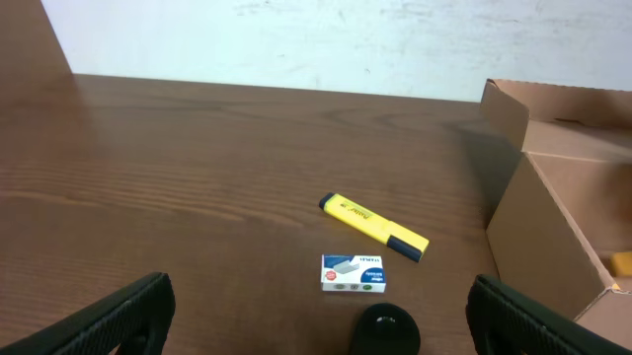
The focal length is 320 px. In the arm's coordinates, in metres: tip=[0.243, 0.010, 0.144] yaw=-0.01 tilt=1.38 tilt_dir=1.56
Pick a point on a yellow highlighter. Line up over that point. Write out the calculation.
Yellow highlighter: at (391, 235)
Where the gripper would land: below the image
Gap right in the image ≈ 0.075 m
Gap up in the image ≈ 0.157 m
Image right, in the arm's axes = (cos(yaw), sin(yaw)) = (cos(-0.01), sin(-0.01)) = (1.000, -0.010)
Image up, in the arm's axes = (-sin(yaw), cos(yaw)) = (0.010, 1.000)
Move = gap right · image right + gap up · image up = 0.075 · (1.000, -0.010) + 0.157 · (0.010, 1.000) = (0.077, 0.156) m
Goal = tip + move = (0.243, 0.010) + (0.077, 0.156) = (0.320, 0.166) m
Distance to move = √(0.077² + 0.156²) = 0.174 m
Already lined up (within 0.02 m)? 0.174 ≥ 0.02, so no
